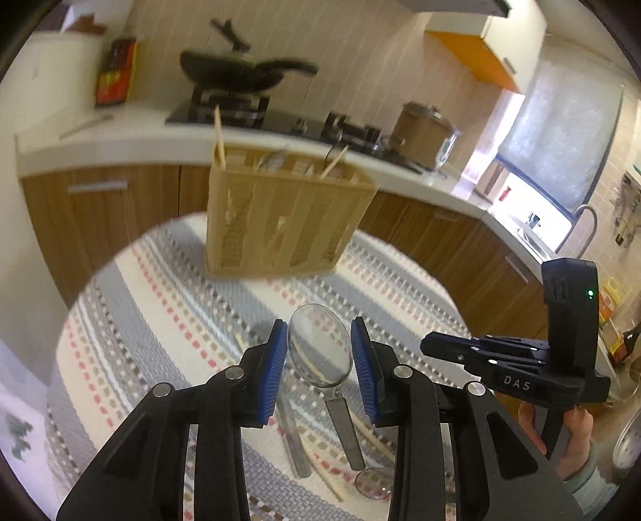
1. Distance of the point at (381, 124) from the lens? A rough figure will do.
41in
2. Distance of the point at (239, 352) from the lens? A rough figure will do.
9in
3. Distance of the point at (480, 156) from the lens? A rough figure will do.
45in
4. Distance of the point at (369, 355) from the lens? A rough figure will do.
3in
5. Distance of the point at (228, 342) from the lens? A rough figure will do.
9in
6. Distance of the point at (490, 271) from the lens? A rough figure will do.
33in
